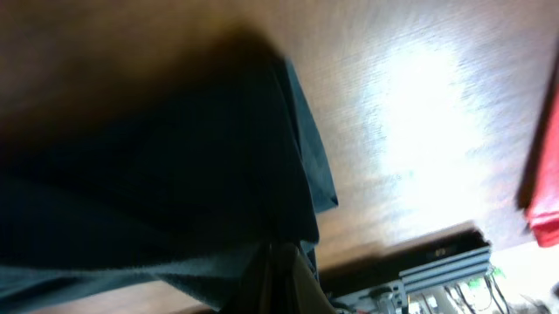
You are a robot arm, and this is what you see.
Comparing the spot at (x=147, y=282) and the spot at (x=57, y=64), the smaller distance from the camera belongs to the spot at (x=57, y=64).
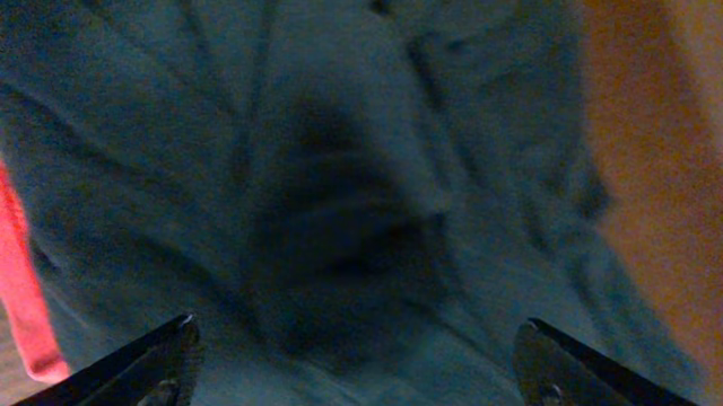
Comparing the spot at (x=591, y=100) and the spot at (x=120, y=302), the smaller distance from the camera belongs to the spot at (x=120, y=302).
